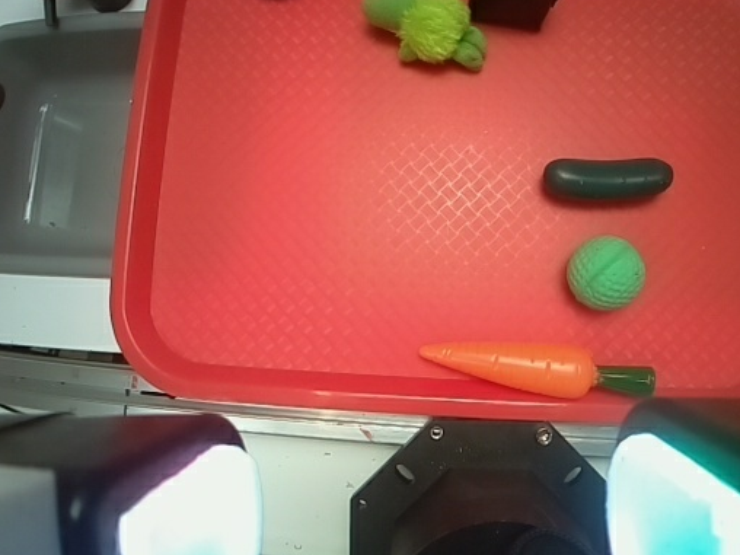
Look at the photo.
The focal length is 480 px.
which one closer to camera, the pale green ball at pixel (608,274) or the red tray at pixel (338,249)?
the pale green ball
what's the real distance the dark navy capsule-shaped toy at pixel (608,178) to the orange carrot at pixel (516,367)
roughly 12.0 cm
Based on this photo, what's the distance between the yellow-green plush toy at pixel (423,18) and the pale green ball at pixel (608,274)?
roughly 17.9 cm
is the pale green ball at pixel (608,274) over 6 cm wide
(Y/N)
N
